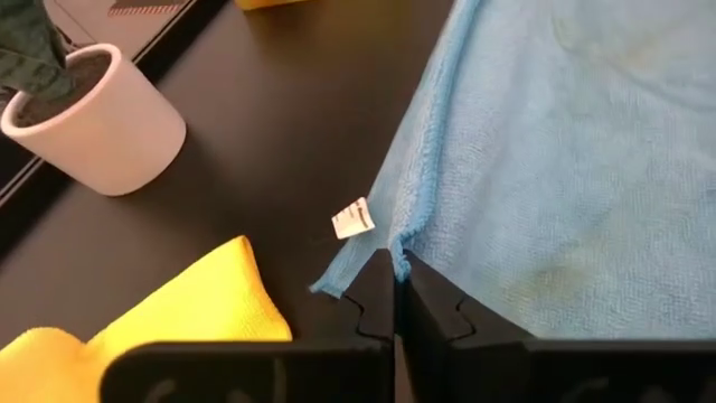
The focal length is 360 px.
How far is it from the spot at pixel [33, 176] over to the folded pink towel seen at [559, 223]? not in view
From the camera, how far is the spot at pixel [515, 268]? 15.8 cm
Locate a white tag with one point. [352, 218]
Depth to the spot at pixel [166, 265], please. 23.9 cm
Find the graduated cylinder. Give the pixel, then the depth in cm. no graduated cylinder in this image
